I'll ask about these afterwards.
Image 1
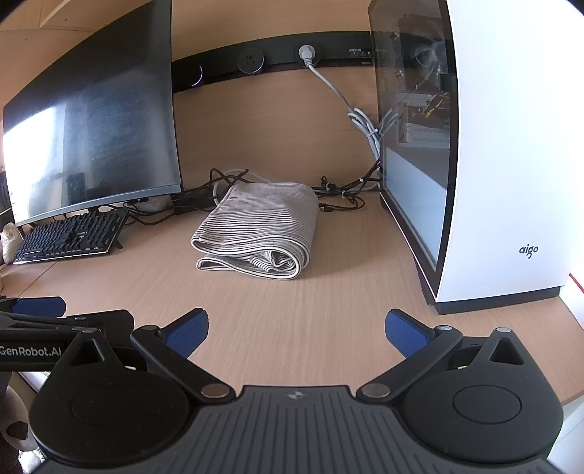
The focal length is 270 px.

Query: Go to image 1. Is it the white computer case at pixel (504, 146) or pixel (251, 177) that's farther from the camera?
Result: That would be pixel (251, 177).
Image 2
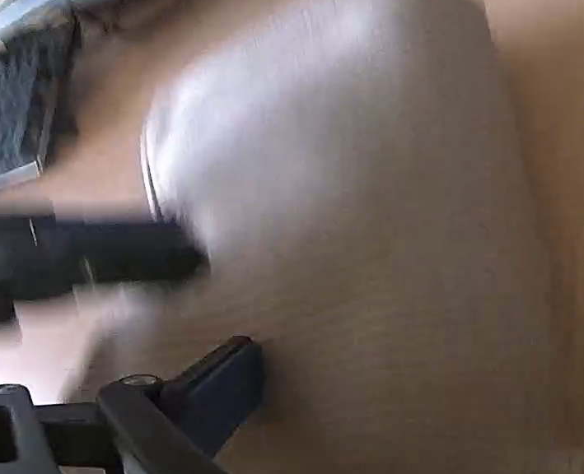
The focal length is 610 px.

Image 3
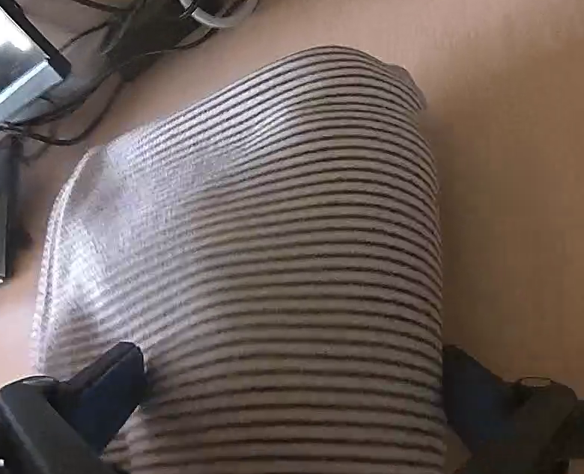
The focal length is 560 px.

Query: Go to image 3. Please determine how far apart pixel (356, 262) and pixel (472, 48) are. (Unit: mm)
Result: ~156 mm
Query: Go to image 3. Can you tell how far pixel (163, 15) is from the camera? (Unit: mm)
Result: Somewhere near 397 mm.
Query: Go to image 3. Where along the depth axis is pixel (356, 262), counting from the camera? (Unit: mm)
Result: 124 mm.
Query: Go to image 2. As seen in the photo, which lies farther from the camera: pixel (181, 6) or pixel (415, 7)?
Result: It's pixel (181, 6).
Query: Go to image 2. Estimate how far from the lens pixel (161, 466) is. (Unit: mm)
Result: It's about 72 mm away.
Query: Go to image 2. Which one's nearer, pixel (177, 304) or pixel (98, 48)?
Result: I'd say pixel (177, 304).
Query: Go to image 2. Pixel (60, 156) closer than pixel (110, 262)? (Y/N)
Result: N
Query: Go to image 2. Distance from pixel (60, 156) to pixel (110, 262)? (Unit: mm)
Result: About 320 mm, straight-line.
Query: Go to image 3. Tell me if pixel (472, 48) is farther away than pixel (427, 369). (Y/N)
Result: Y
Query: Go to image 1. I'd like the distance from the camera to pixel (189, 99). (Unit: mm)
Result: Close to 537 mm.
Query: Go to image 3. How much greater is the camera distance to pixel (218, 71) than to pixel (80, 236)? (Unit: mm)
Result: 190 mm more distance.
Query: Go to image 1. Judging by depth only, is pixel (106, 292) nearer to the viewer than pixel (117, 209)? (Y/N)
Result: Y
